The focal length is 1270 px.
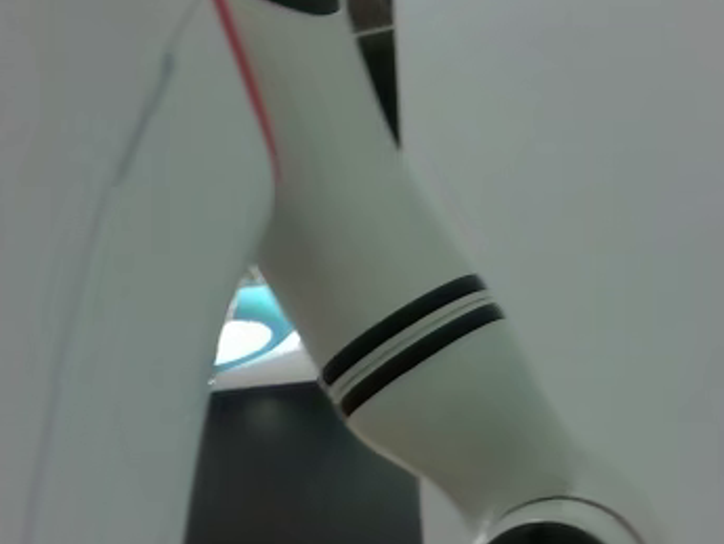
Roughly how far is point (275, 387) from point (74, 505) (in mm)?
4356

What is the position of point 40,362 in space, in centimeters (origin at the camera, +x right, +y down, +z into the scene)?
(-7.6, 2.2, 30.6)

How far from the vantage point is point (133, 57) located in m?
0.35

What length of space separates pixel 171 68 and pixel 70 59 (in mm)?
48

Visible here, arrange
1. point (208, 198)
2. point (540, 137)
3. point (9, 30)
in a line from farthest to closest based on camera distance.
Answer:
point (540, 137), point (208, 198), point (9, 30)

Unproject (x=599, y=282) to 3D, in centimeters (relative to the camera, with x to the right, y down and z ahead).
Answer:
(14.3, 0.6, 75.8)

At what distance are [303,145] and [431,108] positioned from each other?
364 mm

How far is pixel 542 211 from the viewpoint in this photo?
778mm

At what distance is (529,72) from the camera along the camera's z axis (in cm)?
80.1

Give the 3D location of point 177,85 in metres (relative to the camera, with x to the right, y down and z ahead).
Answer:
(-0.052, -0.052, 0.368)

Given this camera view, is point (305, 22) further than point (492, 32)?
No

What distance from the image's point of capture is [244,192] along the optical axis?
40.2 centimetres

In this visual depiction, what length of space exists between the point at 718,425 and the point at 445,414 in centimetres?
31.6

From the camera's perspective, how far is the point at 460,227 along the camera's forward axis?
0.79 metres

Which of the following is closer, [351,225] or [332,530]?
[351,225]

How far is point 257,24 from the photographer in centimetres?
45.0

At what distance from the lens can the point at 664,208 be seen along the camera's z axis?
756 millimetres

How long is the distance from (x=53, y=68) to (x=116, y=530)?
0.12 metres

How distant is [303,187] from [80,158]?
15.1cm

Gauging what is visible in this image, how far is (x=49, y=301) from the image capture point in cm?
31.1

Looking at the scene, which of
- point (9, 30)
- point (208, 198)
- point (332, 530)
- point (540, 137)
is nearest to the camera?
point (9, 30)

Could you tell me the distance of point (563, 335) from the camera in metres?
0.76
